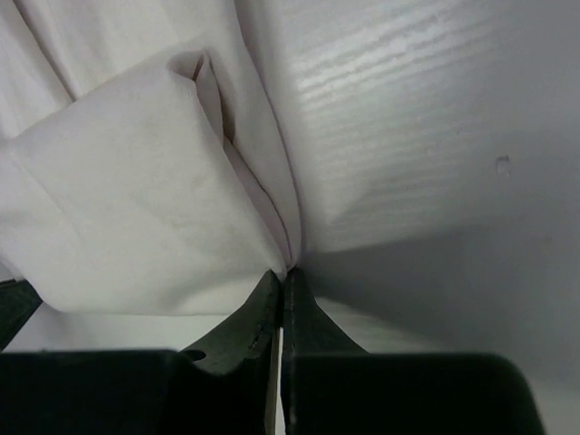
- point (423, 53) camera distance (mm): 95
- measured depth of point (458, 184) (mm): 103
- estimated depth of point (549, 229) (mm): 94
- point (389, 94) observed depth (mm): 104
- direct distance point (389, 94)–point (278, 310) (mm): 65
